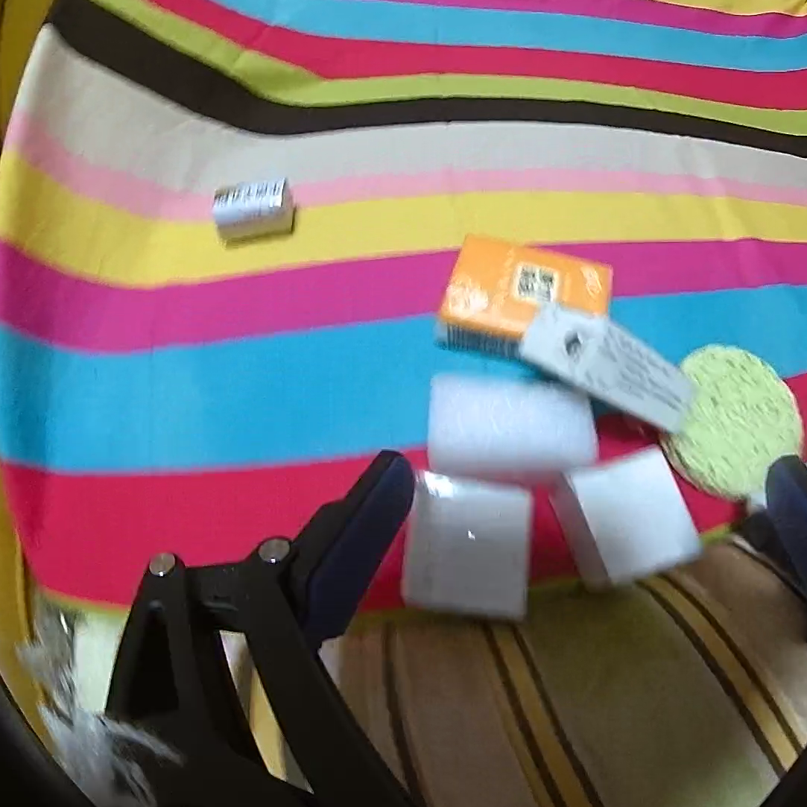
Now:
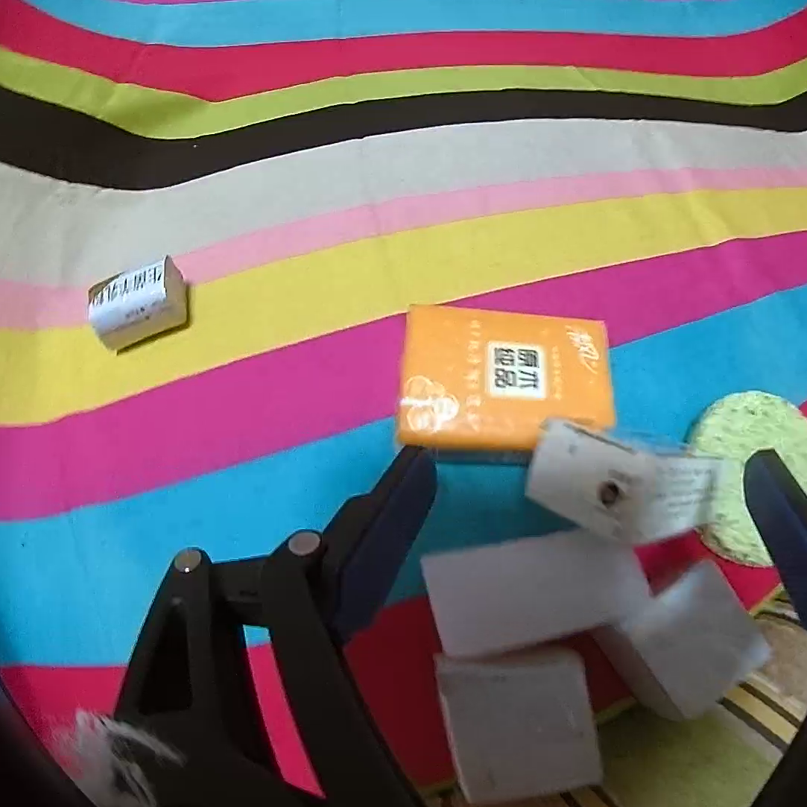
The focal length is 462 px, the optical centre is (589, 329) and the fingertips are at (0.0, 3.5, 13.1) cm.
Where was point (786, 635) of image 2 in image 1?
[730, 557]
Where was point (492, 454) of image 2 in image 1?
[506, 343]
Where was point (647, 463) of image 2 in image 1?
[604, 325]
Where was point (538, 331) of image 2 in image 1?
[557, 260]
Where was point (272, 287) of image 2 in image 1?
[362, 216]
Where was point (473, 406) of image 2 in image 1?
[498, 302]
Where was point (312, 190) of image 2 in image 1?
[403, 154]
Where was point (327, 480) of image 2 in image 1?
[375, 351]
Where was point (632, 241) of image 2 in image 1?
[658, 225]
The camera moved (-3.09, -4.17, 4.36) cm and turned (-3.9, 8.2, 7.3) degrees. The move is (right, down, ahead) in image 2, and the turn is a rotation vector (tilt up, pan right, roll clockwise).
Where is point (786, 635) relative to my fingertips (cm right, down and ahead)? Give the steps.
Match in image 1: (730, 557)
Lens distortion: too large to triangulate
Depth by eye ≈ 13.5 cm
Right of the camera ≈ 7.5 cm
Down from the camera ≈ 11.7 cm
Offset = (right, down, depth) − fingertips = (7.5, 11.7, 13.5) − (0.0, 3.5, 13.1) = (7.5, 8.2, 0.4) cm
Between the fingers? no
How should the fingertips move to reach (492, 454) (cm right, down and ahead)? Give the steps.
Match in image 1: (506, 343)
Lens distortion: small
Corrected for the turn = (506, 343) rotated by (3.9, -8.2, -7.3) degrees = (436, 327)
Parallax in y = 327 − 454 = -127 px
Pixels from centre = 327 − 329 = -2 px
Depth = (focal length × move down − pixels from centre × move ahead) ÷ parallax = (462 × (-4.17) − (-2) × 4.36) ÷ (-127) = (-1926.54 − (-8.72)) ÷ (-127) = -1917.82 ÷ (-127) = 15.1 cm
Right of the camera ≈ -3.3 cm
Down from the camera ≈ 4.3 cm
Offset = (right, down, depth) − fingertips = (-3.3, 4.3, 15.1) − (0.0, 3.5, 13.1) = (-3.3, 0.8, 2.0) cm
Between the fingers? no
